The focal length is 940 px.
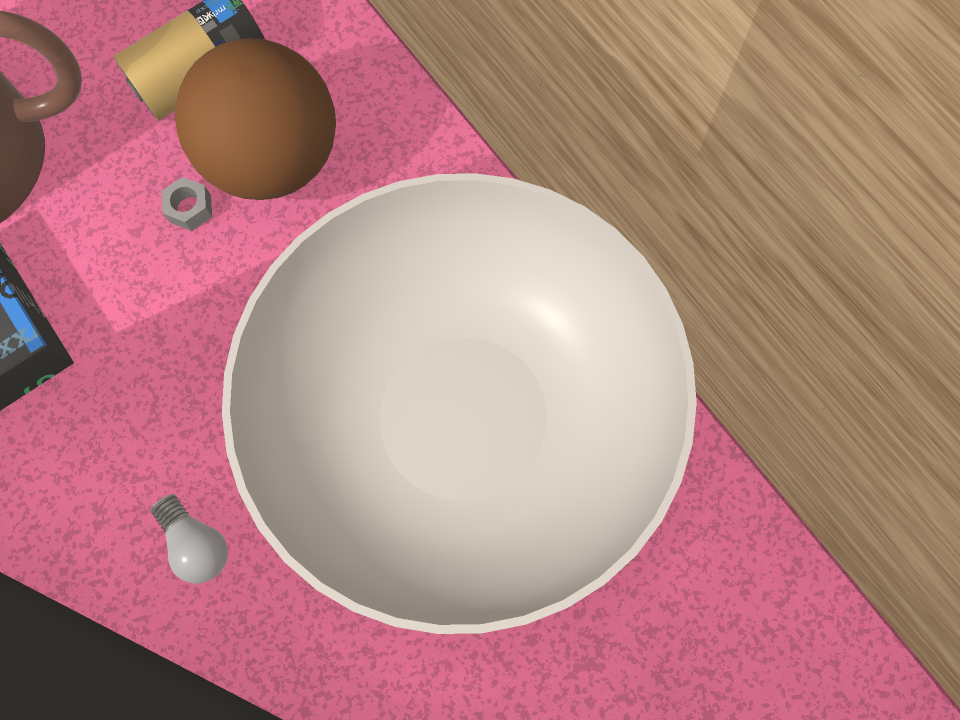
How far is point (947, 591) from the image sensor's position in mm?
635

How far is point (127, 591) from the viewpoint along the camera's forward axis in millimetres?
381

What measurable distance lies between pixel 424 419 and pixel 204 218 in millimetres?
137

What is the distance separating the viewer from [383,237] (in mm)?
387

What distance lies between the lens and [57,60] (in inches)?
15.11

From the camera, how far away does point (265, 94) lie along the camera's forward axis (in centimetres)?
37.0

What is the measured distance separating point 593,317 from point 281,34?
0.21 m

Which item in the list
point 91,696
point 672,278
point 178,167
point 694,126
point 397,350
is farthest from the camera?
point 672,278

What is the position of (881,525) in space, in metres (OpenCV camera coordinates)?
(0.282, 0.116, 0.661)

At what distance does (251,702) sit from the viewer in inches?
14.49

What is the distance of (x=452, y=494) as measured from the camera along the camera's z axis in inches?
15.15

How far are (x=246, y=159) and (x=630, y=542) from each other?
0.692ft

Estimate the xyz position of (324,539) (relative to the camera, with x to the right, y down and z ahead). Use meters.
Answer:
(-0.059, 0.068, 0.358)

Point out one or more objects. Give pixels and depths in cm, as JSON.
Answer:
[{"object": "bulb", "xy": [190, 542], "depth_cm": 36.4}, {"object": "bowl", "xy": [459, 403], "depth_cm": 39.5}]

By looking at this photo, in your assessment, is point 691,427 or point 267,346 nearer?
point 691,427

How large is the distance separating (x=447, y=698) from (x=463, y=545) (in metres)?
0.06

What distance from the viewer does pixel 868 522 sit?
677mm

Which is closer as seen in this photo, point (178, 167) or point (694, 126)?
point (178, 167)
